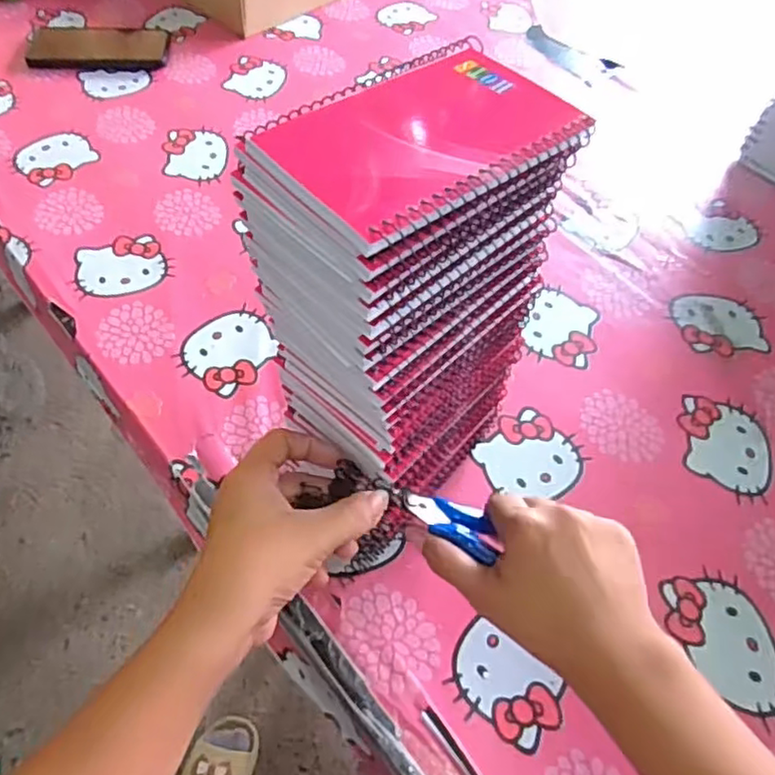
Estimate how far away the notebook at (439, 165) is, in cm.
27.9
